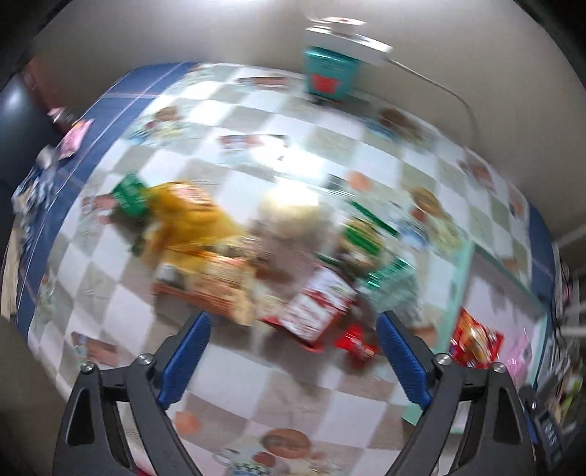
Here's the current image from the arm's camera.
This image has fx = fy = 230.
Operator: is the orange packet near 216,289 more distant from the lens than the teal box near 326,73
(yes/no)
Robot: No.
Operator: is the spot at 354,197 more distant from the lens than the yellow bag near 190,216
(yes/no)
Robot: Yes.
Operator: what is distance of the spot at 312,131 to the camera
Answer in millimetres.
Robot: About 288 millimetres.
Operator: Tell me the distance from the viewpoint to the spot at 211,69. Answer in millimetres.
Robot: About 336 millimetres.
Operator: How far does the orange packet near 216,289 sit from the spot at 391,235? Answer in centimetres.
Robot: About 18.5 centimetres.
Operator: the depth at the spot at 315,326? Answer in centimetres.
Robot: About 18.6 centimetres.
